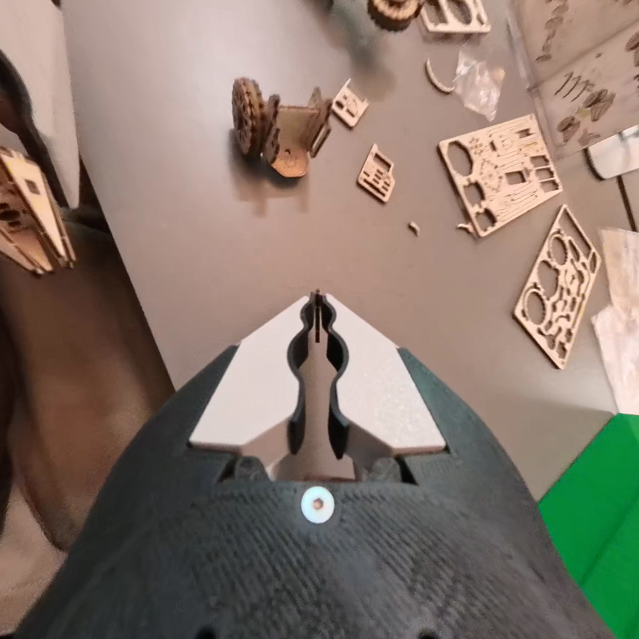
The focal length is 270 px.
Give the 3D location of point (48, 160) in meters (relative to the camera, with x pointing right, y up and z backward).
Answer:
(-0.098, 0.057, -0.097)

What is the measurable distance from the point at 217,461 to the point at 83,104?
0.613 feet

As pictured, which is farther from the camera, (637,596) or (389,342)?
(637,596)

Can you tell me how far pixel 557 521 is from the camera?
21.9cm

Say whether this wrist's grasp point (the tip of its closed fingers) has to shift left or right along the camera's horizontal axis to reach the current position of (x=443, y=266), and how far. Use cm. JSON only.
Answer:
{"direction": "right", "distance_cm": 10.4}

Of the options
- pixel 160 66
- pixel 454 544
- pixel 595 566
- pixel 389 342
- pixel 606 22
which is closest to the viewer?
pixel 454 544

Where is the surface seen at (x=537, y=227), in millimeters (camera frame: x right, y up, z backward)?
(230, 97, -283)

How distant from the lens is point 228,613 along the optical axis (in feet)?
0.126

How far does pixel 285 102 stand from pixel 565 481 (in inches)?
15.64

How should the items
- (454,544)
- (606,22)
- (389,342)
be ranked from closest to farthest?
(454,544), (389,342), (606,22)

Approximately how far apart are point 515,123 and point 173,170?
13.26 inches

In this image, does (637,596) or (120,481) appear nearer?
(120,481)

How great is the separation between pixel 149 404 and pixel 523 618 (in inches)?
7.69

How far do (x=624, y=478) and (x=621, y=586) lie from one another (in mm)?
103

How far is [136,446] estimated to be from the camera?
0.208 ft

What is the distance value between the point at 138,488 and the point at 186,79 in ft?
0.679

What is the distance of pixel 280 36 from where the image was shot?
0.604ft

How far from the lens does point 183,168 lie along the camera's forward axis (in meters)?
0.152

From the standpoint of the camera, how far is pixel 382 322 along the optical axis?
0.640 feet

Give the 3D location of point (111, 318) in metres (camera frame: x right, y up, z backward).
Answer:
(-0.132, 0.001, -0.171)

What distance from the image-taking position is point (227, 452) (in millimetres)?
63

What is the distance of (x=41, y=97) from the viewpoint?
9.1 centimetres

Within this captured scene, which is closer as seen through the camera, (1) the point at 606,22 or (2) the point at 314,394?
(2) the point at 314,394

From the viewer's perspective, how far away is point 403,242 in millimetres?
210

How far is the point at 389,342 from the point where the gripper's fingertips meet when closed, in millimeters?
65

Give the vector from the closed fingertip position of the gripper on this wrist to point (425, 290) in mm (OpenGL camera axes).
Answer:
(85, 9, -62)

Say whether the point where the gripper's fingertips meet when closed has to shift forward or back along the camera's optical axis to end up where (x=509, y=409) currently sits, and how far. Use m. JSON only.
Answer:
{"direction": "forward", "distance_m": 0.087}
